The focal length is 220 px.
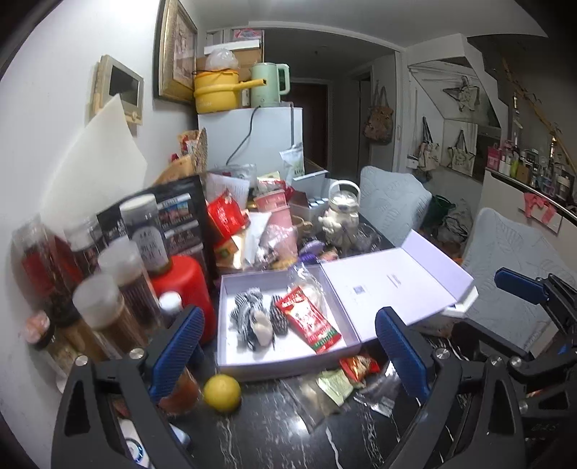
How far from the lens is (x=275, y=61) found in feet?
7.03

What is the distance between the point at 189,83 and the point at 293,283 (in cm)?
102.6

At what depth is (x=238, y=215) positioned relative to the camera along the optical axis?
0.56m

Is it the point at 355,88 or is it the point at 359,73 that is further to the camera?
the point at 355,88

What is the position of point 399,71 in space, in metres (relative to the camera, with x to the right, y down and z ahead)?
(1.024, -1.573, 1.365)

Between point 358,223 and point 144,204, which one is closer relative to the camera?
point 144,204

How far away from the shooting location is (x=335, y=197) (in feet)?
2.03

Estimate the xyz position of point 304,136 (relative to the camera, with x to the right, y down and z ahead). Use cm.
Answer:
(31.8, -190.3, 360.2)

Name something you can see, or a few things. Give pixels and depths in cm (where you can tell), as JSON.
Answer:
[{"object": "white teapot", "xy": [342, 212], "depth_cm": 60.7}, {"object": "red canister", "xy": [183, 284], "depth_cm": 30.4}, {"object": "striped black-and-white soft toy", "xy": [252, 317], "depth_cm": 36.2}, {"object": "red snack packet", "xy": [308, 318], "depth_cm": 39.6}, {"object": "yellow lemon", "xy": [222, 392], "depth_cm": 24.5}, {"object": "clear bag", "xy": [309, 284]}]

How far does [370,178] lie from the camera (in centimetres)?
90.7

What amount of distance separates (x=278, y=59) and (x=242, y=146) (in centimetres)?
215.5

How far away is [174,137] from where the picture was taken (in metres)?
0.78

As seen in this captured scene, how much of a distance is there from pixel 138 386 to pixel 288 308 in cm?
37.7

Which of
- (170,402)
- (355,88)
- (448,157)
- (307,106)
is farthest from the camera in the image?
(307,106)

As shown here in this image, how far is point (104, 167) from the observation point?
1.067 feet

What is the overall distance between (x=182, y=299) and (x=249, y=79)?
3.695 feet

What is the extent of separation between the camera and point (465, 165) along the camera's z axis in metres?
1.78

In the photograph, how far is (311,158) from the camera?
381.0cm
